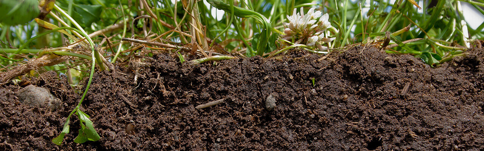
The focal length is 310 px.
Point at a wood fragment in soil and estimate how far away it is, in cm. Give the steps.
Position in the image: (210, 104)
Opposite edges: (195, 108), (224, 99)
Span in the image = sqrt((224 - 195)**2 + (108 - 99)**2) = 30 px
Real span ~ 1.2 cm
Depth = focal length * real span / span in the image = 310 * 1.2 / 30 = 12.4 cm
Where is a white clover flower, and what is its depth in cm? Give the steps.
Position in the image: (307, 28)
Opposite edges: (284, 23), (334, 38)
Span in the image = sqrt((334 - 284)**2 + (38 - 23)**2) = 52 px
Real span ~ 2.3 cm
Depth = focal length * real span / span in the image = 310 * 2.3 / 52 = 13.7 cm
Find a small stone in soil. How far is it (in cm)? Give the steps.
Position in the image: (39, 97)
Opposite edges: (18, 92), (60, 104)
Span in the image = sqrt((60 - 18)**2 + (104 - 92)**2) = 44 px
Real span ~ 1.7 cm
Depth = focal length * real span / span in the image = 310 * 1.7 / 44 = 12.0 cm
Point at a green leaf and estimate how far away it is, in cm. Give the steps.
Position in the image: (86, 127)
Opposite edges: (78, 108), (92, 140)
Span in the image = sqrt((92 - 78)**2 + (140 - 108)**2) = 35 px
Real span ~ 1.3 cm
Depth = focal length * real span / span in the image = 310 * 1.3 / 35 = 11.5 cm
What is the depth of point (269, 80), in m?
0.125
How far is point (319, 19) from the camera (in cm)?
13.2
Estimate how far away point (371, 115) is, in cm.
12.2
